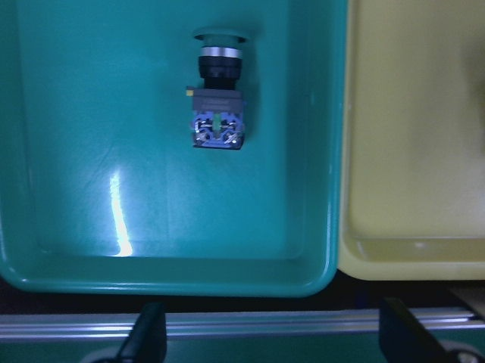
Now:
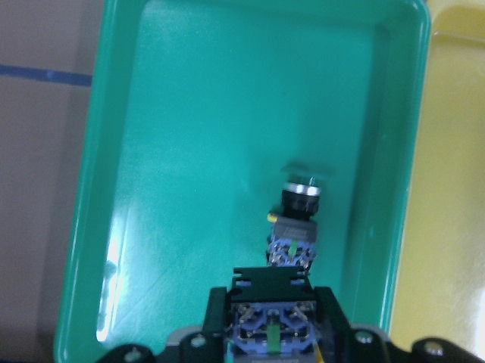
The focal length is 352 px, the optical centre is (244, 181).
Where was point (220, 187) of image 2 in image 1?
[138, 71]
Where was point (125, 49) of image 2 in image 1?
out of view
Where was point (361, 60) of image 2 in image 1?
out of view
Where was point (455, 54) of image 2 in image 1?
out of view
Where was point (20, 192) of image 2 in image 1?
out of view
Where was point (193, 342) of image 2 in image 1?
on the gripper
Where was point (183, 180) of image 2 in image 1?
[95, 69]
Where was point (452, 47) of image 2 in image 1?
out of view
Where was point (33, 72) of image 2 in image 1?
out of view
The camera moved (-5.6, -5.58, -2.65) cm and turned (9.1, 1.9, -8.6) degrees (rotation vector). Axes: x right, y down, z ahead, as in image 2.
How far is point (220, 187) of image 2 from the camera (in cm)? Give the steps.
Same point in image 1: (138, 71)
Lens distortion: small
With the camera's turn undone = (138, 71) rotated by (-9.1, -1.9, 8.6) degrees = (143, 114)
Parallax in x = 143 − 220 = -77 px
Pixels from centre = 143 − 244 = -101 px
Depth = (focal length × move right − pixels from centre × move ahead) / parallax = (352 × (-5.6) − (-101) × (-2.65)) / (-77) = (-1971.2 − 267.65) / (-77) = -2238.85 / (-77) = 29.1 cm
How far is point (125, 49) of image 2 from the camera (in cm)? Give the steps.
Same point in image 1: out of view, so can't triangulate
Depth by eye ≈ 27.9 cm
